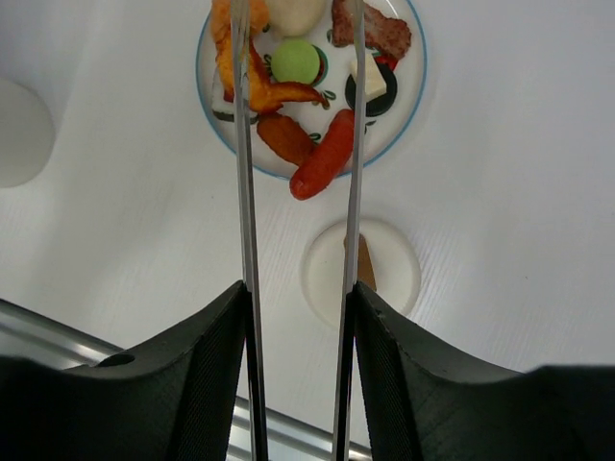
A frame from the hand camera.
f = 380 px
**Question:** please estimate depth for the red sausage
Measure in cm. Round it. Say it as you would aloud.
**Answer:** thirty-one centimetres

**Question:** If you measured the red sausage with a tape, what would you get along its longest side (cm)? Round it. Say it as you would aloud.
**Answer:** eight centimetres

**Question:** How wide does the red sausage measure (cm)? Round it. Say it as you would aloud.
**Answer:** three centimetres

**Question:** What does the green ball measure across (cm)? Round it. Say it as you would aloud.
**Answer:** four centimetres

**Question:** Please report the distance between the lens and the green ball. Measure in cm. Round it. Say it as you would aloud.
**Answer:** thirty-four centimetres

